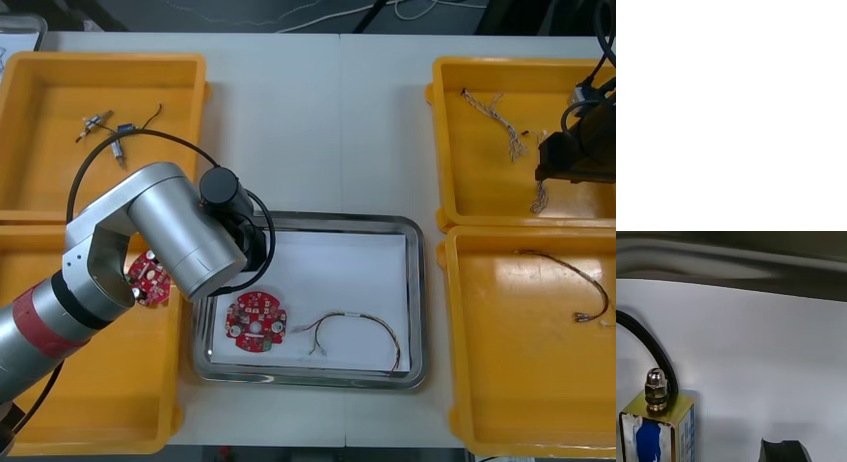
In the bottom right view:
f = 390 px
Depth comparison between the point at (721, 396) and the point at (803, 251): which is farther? the point at (721, 396)
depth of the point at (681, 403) about 10.8 centimetres
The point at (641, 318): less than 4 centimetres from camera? no
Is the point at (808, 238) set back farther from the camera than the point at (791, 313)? no
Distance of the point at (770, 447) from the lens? about 10.2 centimetres
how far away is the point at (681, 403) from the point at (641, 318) about 2.5 centimetres
